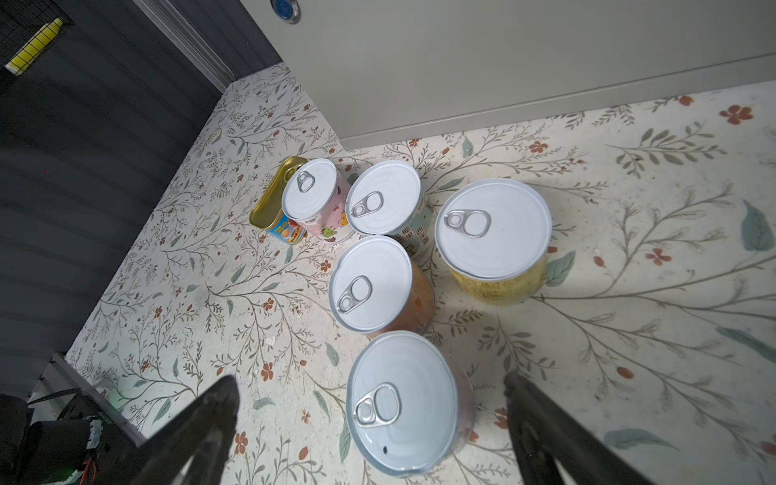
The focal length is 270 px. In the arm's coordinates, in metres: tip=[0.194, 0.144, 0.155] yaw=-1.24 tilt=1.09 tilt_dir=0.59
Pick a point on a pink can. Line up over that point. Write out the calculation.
Pink can: at (316, 190)
Where the gripper would land: (436, 401)
Offset right in the picture: about -0.106 m
Offset up in the picture: about 0.190 m
Picture right, in the arm's axes = (cos(yaw), sin(yaw)) = (cos(-1.24), sin(-1.24)) = (0.325, -0.946)
Picture up, in the arm's axes = (-sin(yaw), cos(yaw)) = (0.946, 0.325)
Move = offset right * picture right + offset up * picture up = -0.106 * (0.325, -0.946) + 0.190 * (0.946, 0.325) = (0.145, 0.162) m
Target = tip + move = (0.194, 0.144) + (0.145, 0.162) = (0.339, 0.306) m
Distance to move = sqrt(0.145^2 + 0.162^2) = 0.217 m
Lined up before the move (within 0.02 m)? 0.217 >= 0.02, so no
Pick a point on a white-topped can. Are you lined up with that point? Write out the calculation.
White-topped can: at (410, 396)
Where the gripper would land: (436, 401)
Offset right in the picture: about -0.015 m
Offset up in the picture: about 0.003 m
Picture right, in the arm's axes = (cos(yaw), sin(yaw)) = (cos(-1.24), sin(-1.24)) = (0.325, -0.946)
Picture up, in the arm's axes = (-sin(yaw), cos(yaw)) = (0.946, 0.325)
Move = offset right * picture right + offset up * picture up = -0.015 * (0.325, -0.946) + 0.003 * (0.946, 0.325) = (-0.002, 0.015) m
Target = tip + move = (0.194, 0.144) + (-0.002, 0.015) = (0.192, 0.159) m
Distance to move = sqrt((-0.002)^2 + 0.015^2) = 0.015 m
Lined up (within 0.02 m)? 0.015 < 0.02, so yes
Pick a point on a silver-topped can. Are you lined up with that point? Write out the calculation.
Silver-topped can: at (381, 292)
Where the gripper would land: (436, 401)
Offset right in the picture: about -0.032 m
Offset up in the picture: about 0.069 m
Picture right, in the arm's axes = (cos(yaw), sin(yaw)) = (cos(-1.24), sin(-1.24)) = (0.325, -0.946)
Picture up, in the arm's axes = (-sin(yaw), cos(yaw)) = (0.946, 0.325)
Move = offset right * picture right + offset up * picture up = -0.032 * (0.325, -0.946) + 0.069 * (0.946, 0.325) = (0.055, 0.053) m
Target = tip + move = (0.194, 0.144) + (0.055, 0.053) = (0.249, 0.197) m
Distance to move = sqrt(0.055^2 + 0.053^2) = 0.076 m
Lined up (within 0.02 m)? 0.076 >= 0.02, so no
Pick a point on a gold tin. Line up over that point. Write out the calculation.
Gold tin: at (494, 223)
Where the gripper would land: (436, 401)
Offset right in the picture: about 0.057 m
Offset up in the picture: about 0.100 m
Picture right, in the arm's axes = (cos(yaw), sin(yaw)) = (cos(-1.24), sin(-1.24)) = (0.325, -0.946)
Picture up, in the arm's axes = (-sin(yaw), cos(yaw)) = (0.946, 0.325)
Move = offset right * picture right + offset up * picture up = 0.057 * (0.325, -0.946) + 0.100 * (0.946, 0.325) = (0.113, -0.021) m
Target = tip + move = (0.194, 0.144) + (0.113, -0.021) = (0.307, 0.123) m
Distance to move = sqrt(0.113^2 + (-0.021)^2) = 0.115 m
Lined up before the move (within 0.02 m)? 0.115 >= 0.02, so no
